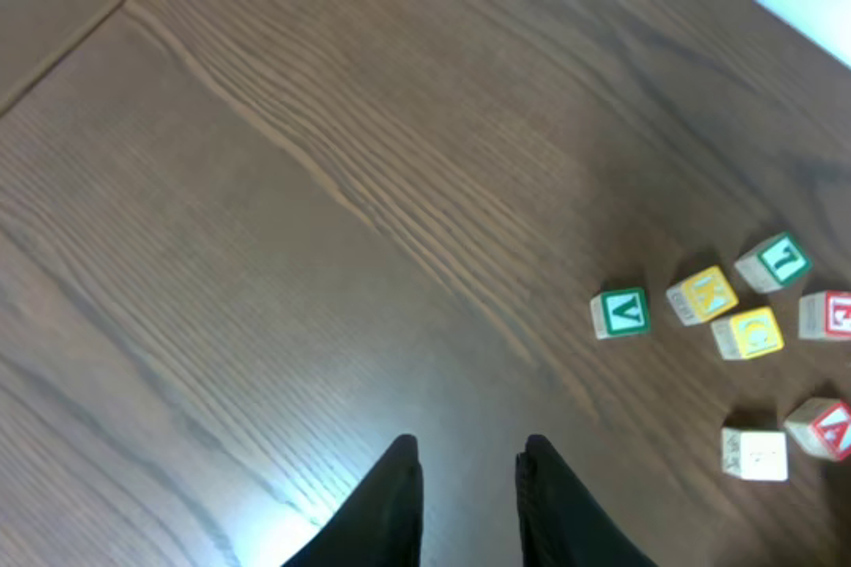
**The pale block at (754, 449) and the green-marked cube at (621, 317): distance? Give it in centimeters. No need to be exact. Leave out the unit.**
12

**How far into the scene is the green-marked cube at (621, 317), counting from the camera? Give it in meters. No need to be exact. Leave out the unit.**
0.35

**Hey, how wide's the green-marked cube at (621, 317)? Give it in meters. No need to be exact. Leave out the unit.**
0.04

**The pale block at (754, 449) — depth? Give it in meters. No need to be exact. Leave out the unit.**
0.33

